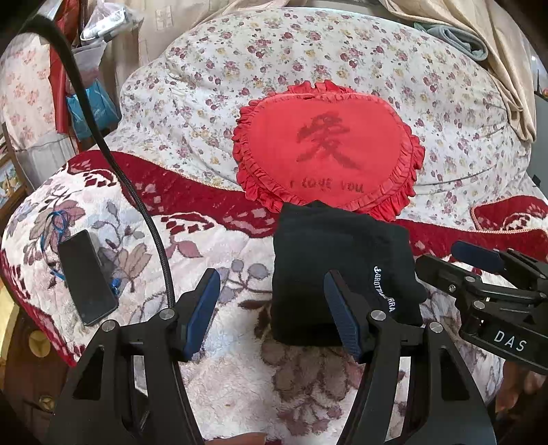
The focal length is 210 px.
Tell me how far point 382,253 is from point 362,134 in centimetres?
24.8

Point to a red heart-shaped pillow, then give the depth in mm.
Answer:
(328, 147), 364 mm

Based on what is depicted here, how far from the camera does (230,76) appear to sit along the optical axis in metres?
0.49

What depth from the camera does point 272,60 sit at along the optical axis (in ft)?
1.47

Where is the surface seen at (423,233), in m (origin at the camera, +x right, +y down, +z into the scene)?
(0.295, 0.018, 0.331)

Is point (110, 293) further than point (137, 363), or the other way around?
point (110, 293)

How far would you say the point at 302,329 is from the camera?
0.18 metres

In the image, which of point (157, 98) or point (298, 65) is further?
point (157, 98)

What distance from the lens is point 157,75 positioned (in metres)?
0.51

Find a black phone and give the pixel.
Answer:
(87, 277)

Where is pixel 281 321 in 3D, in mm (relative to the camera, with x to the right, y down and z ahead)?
(10, 91, 184)

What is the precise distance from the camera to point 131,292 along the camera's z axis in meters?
0.25

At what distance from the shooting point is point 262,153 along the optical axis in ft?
1.29

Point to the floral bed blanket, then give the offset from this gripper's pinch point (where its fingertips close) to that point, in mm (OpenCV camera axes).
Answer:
(219, 359), offset (-58, 115, 64)

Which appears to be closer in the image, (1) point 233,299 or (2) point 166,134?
(1) point 233,299

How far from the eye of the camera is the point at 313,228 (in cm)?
27.1

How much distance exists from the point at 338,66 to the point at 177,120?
1.565ft

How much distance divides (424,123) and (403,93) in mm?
104

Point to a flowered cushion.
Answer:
[445, 85]

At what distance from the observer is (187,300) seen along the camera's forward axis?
0.09 m

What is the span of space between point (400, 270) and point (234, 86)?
598mm

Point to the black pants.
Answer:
(328,267)

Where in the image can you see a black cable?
(144,212)
